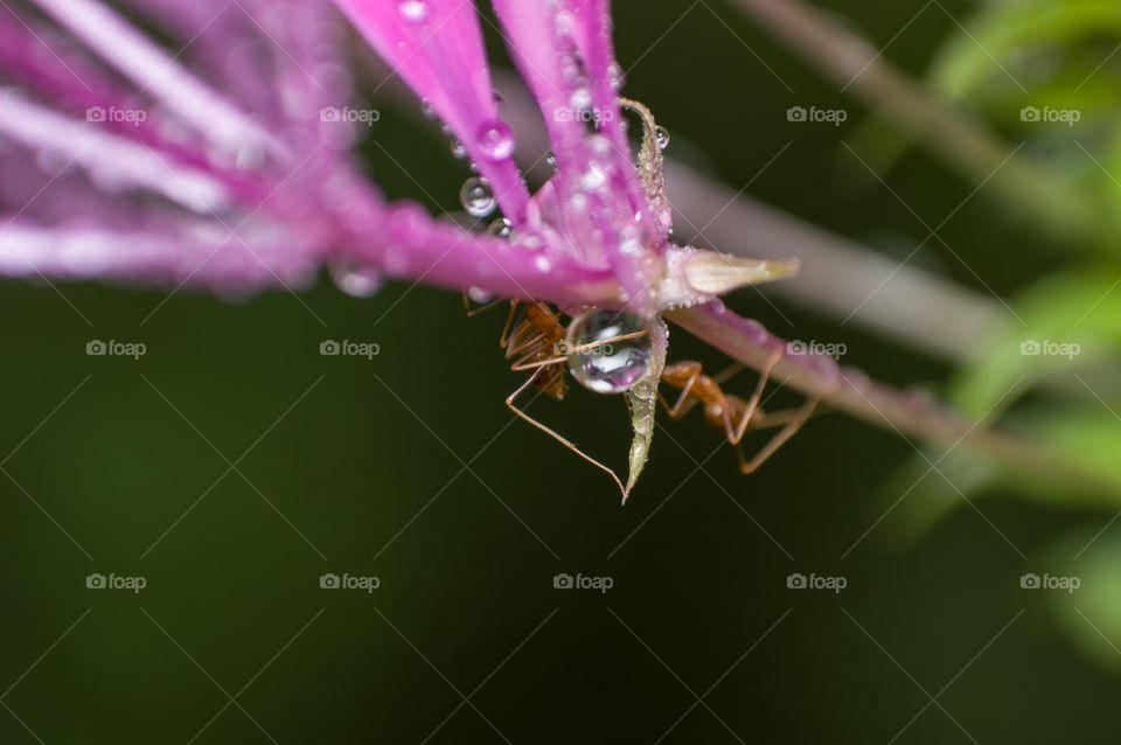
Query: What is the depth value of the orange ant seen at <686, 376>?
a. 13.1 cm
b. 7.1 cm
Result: b
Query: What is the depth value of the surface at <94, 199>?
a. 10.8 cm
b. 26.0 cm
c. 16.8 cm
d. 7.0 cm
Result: d
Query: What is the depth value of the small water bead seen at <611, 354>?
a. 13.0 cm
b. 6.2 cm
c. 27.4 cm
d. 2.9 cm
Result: b
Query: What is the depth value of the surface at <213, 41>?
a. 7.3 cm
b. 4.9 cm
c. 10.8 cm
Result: a
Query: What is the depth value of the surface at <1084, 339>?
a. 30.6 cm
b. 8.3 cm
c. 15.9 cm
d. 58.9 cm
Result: b
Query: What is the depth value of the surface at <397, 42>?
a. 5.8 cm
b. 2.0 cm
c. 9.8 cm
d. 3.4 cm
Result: a
